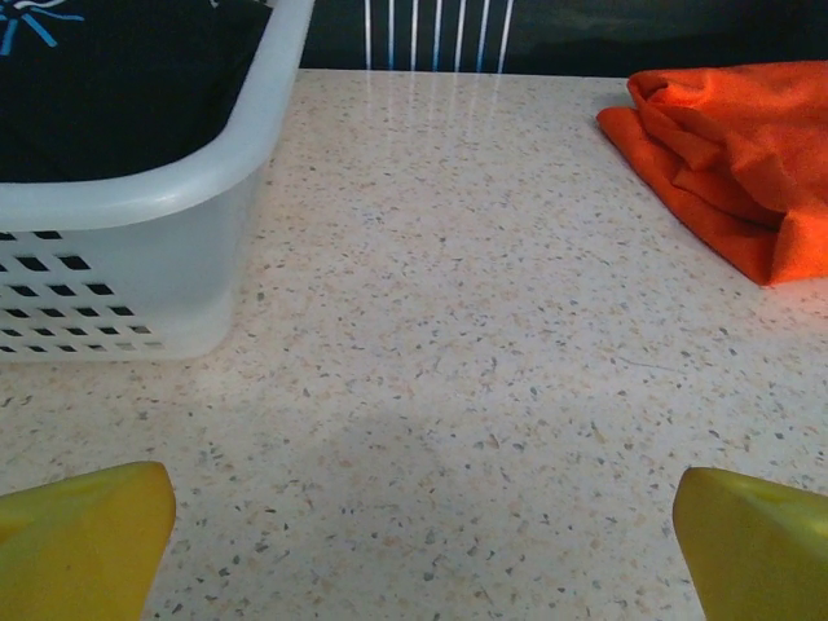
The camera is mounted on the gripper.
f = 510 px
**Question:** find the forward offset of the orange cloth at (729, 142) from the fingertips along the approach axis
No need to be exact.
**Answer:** Estimated 22 cm.

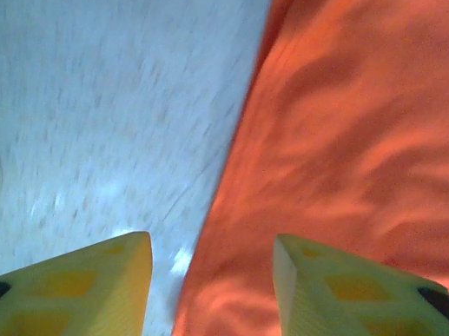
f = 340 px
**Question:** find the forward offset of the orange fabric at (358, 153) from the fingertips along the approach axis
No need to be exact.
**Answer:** Estimated 13 cm.

